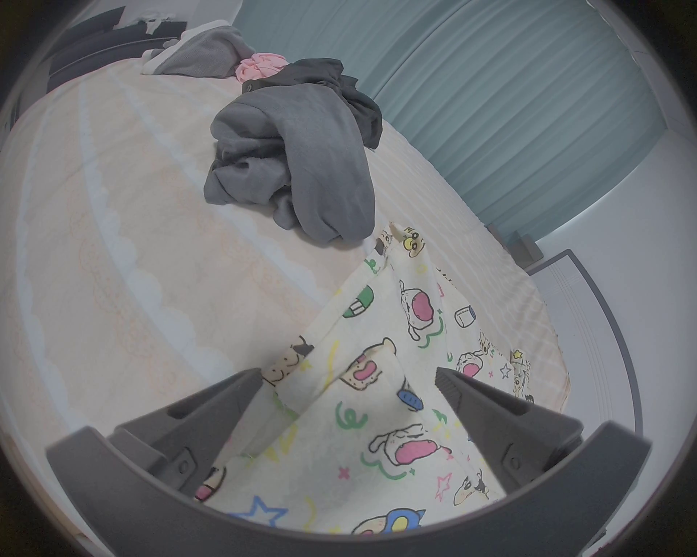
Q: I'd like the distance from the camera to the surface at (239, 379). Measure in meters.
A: 0.070 m or so.
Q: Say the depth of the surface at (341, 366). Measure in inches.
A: It's about 4.2 in away.
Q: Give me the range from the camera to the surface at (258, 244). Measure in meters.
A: It's 0.124 m away.
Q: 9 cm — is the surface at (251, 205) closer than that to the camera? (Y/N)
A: N
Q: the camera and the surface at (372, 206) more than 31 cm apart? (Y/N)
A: N
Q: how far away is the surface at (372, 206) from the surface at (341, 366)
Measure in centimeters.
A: I get 12.4 cm.
